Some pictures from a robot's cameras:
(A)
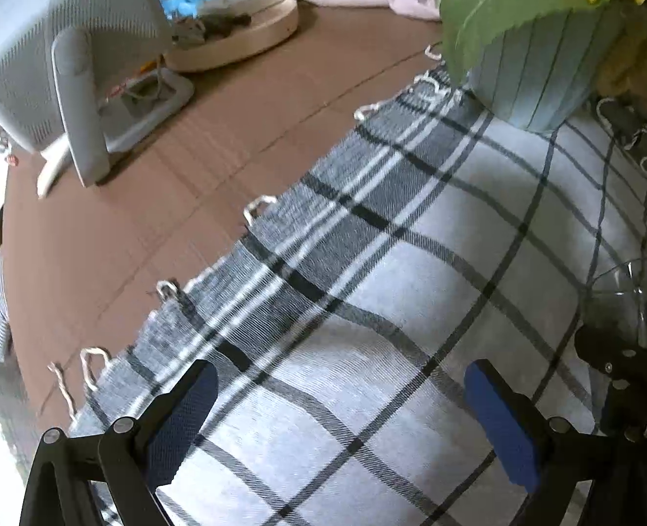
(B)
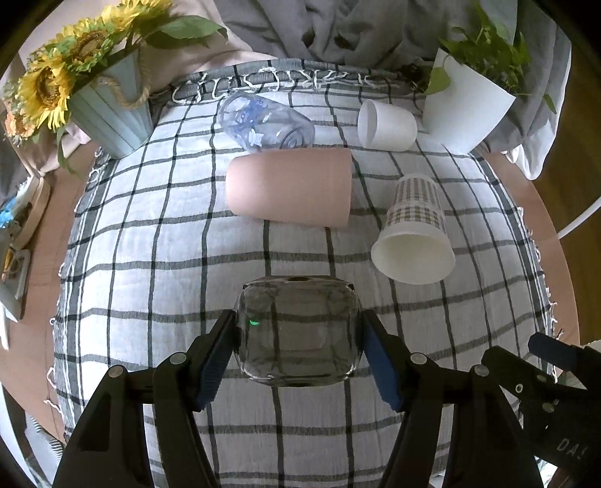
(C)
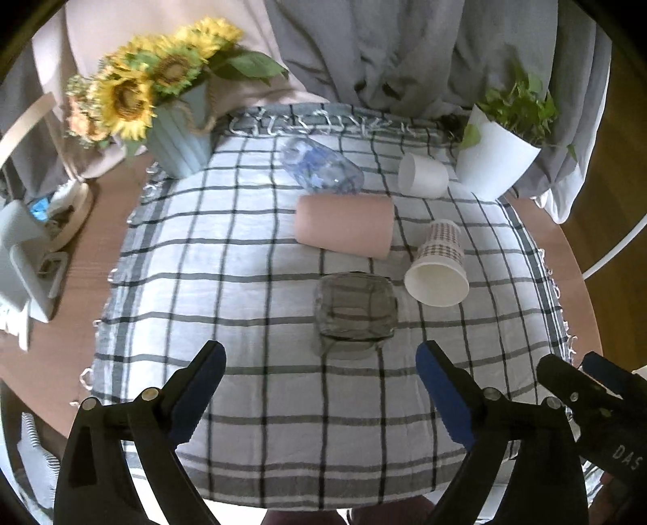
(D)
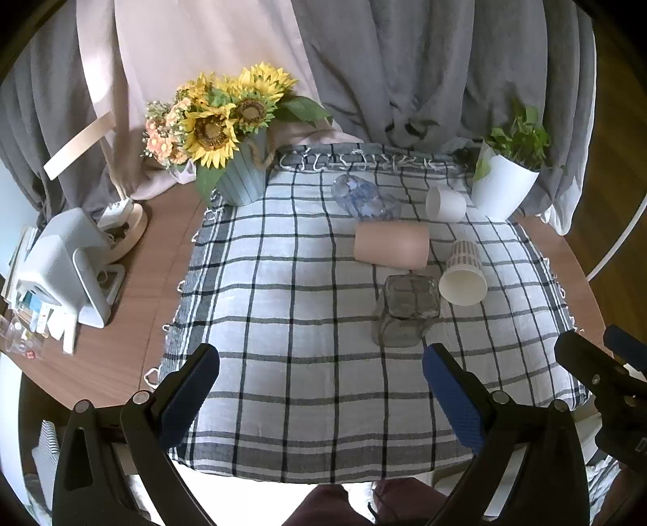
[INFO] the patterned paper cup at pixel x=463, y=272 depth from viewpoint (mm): 299
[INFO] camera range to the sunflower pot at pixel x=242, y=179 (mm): 423
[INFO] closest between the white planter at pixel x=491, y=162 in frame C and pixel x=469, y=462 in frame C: pixel x=469, y=462 in frame C
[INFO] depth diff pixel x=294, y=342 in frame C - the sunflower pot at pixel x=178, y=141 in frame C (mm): -46
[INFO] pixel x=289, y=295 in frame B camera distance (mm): 103
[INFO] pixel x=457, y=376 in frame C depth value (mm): 77
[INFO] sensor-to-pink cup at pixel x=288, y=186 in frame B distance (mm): 177
